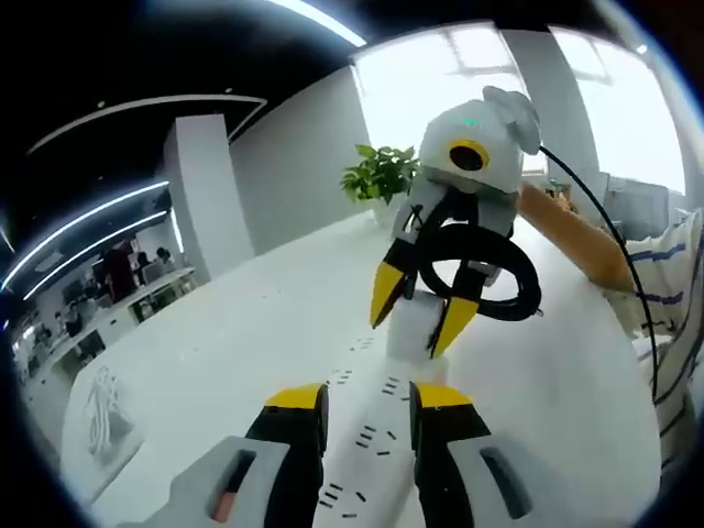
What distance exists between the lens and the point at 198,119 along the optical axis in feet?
5.721

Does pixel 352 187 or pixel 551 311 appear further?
pixel 352 187

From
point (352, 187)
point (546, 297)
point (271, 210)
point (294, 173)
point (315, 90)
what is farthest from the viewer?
point (271, 210)

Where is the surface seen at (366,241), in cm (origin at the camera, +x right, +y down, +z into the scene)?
(1.1, -12.6, 79.1)

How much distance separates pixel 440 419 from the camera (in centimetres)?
7.3

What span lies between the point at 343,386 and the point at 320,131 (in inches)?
112.06

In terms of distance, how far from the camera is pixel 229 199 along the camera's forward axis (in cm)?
232.0

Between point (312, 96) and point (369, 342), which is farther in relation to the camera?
point (312, 96)

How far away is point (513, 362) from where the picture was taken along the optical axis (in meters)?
0.171

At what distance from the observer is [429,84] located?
1.628 m

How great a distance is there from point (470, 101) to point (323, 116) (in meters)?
2.793

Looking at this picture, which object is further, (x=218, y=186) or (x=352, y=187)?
(x=218, y=186)

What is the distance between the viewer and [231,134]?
2.740m

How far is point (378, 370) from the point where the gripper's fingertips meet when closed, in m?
0.095

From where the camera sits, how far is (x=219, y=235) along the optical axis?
2.246m

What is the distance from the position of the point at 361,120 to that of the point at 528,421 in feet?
8.768

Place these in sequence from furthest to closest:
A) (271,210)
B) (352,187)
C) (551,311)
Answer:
1. (271,210)
2. (352,187)
3. (551,311)

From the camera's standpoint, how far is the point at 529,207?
7.33 inches

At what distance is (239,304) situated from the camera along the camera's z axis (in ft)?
1.625

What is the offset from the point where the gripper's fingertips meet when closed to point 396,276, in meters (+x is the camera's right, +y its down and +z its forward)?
(0.027, -0.052, 0.051)

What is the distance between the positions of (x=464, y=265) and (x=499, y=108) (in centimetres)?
12.2

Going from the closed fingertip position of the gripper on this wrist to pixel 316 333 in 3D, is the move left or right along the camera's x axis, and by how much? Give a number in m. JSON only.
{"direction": "left", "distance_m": 0.061}

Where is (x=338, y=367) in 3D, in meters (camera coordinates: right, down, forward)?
(-0.026, 0.092, 0.228)

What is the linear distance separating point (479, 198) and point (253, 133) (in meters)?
3.742

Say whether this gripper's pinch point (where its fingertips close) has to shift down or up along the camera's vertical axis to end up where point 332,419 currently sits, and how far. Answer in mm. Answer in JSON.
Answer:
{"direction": "down", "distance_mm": 63}

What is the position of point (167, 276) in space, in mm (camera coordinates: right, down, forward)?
(-2233, -22, 1965)

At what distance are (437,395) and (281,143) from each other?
3331 millimetres
